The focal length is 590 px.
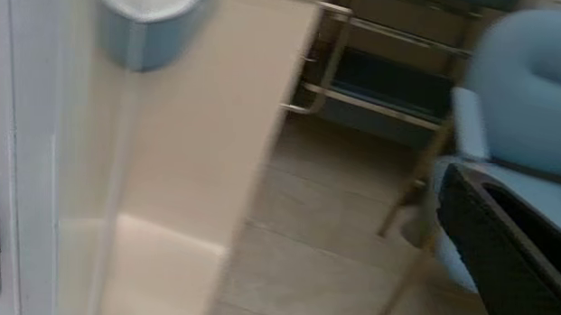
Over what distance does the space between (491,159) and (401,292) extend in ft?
1.283

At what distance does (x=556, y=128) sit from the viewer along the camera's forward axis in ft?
4.677

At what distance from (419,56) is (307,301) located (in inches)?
35.82

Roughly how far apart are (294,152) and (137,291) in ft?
6.060

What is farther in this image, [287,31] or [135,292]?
[287,31]

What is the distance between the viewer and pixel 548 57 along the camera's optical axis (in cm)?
139.8

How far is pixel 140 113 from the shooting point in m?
0.531

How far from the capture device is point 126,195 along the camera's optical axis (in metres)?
0.438

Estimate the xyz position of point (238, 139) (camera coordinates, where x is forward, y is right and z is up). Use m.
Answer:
(0.536, -0.039, 0.017)

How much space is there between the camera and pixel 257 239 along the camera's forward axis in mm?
1772

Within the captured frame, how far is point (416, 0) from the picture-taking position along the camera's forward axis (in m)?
1.939

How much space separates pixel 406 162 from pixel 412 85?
1.191 ft

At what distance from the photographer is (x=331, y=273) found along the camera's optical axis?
5.808ft

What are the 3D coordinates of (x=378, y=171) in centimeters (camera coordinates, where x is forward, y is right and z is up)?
(226.7, 35.0, -5.1)

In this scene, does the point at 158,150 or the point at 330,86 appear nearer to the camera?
the point at 158,150

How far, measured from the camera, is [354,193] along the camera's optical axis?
212.3 centimetres

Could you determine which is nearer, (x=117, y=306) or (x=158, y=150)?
(x=117, y=306)
